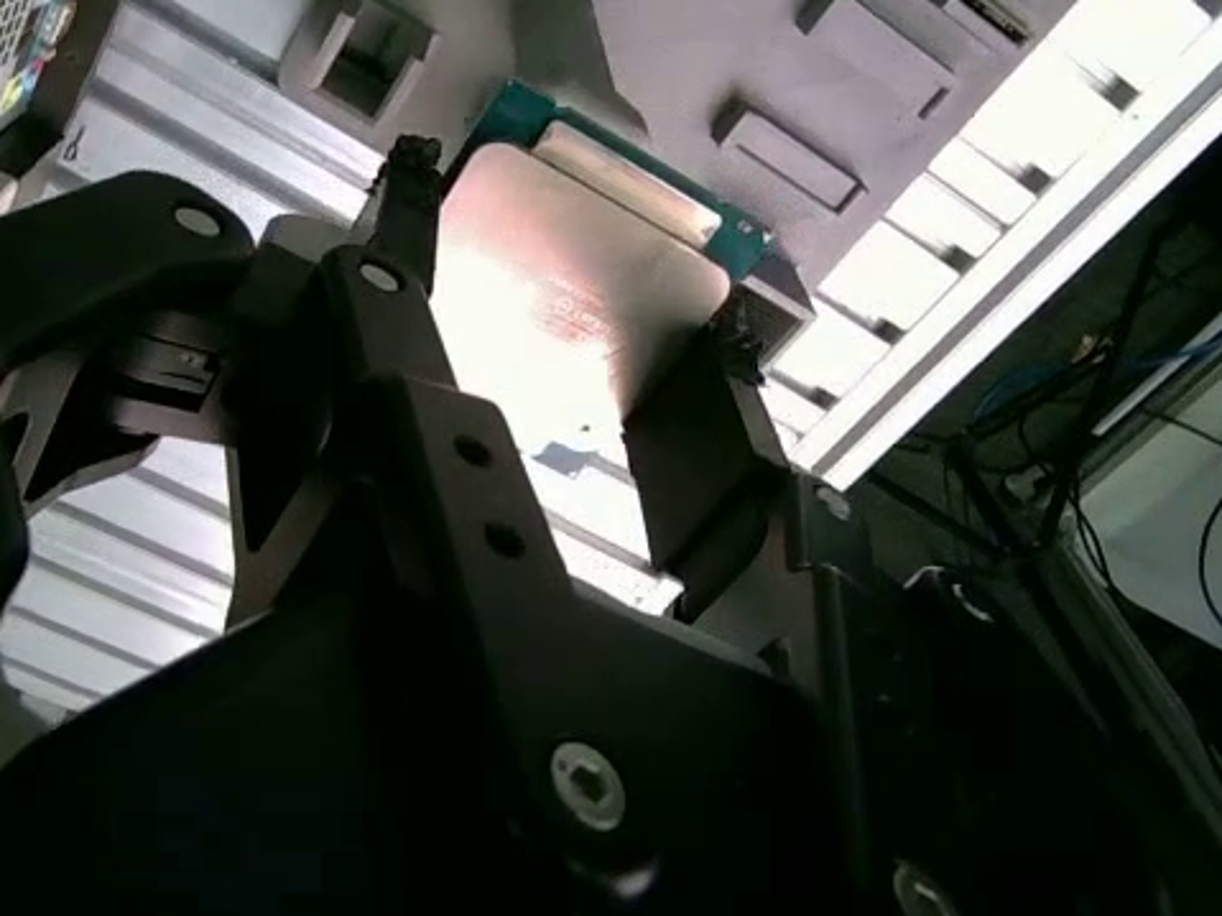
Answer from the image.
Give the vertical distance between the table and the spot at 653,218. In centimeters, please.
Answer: Approx. 22.9 centimetres
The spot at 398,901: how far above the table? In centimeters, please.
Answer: Approx. 32.3 centimetres
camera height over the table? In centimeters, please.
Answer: Approx. 35.5 centimetres
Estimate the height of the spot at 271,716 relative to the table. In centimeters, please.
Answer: Approx. 31.2 centimetres
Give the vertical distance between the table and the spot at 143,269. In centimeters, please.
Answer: Approx. 27.1 centimetres
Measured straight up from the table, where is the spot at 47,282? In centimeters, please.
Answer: Approx. 27.8 centimetres
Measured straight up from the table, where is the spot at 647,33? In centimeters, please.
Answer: Approx. 0.0 centimetres
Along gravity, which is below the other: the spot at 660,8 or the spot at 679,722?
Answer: The spot at 660,8
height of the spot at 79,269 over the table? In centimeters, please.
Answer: Approx. 27.4 centimetres
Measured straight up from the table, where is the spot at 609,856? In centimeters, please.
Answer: Approx. 32.2 centimetres
